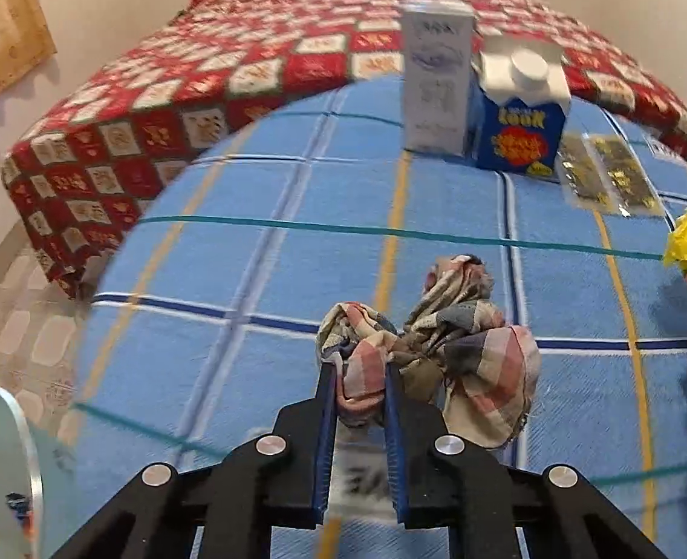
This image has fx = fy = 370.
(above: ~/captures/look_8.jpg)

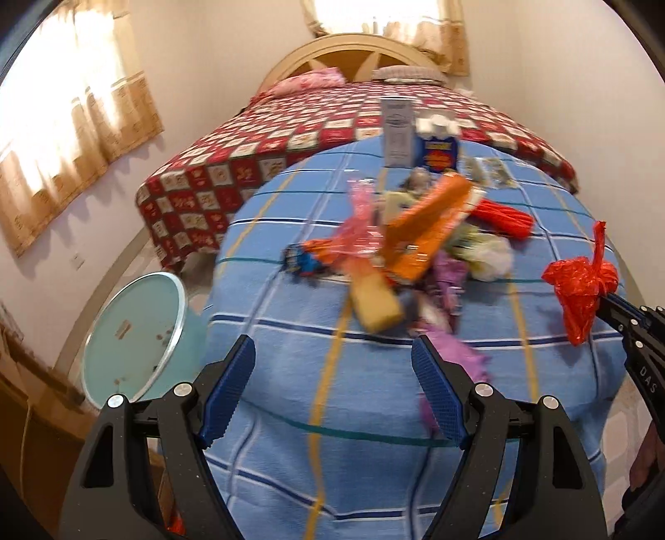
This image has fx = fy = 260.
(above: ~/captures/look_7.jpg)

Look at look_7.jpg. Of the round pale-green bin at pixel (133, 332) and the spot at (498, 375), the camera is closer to the spot at (498, 375).
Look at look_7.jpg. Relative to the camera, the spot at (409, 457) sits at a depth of 129 mm.
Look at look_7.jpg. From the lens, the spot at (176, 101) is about 1683 mm away.
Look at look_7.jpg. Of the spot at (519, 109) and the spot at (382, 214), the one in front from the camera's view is the spot at (382, 214).
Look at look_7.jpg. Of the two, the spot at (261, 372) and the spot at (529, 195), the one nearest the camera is the spot at (261, 372).
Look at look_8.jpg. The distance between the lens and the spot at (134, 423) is 170 mm.
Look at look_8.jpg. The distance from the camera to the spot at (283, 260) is 240 mm.
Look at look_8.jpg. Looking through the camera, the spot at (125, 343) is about 204 mm away.
